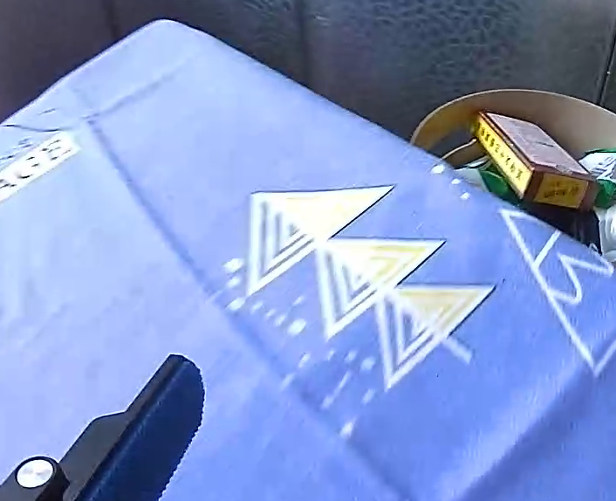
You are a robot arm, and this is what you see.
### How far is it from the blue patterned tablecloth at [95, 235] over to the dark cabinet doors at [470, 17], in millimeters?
The distance is about 434 mm.

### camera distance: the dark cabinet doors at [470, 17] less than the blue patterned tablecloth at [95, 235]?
no

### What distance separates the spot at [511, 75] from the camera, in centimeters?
It's about 53.4 cm away.

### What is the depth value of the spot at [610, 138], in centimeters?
That's 39.3 cm.

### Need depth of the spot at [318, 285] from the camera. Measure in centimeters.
Somewhere near 26.4 cm.

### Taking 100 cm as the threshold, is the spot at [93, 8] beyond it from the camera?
no

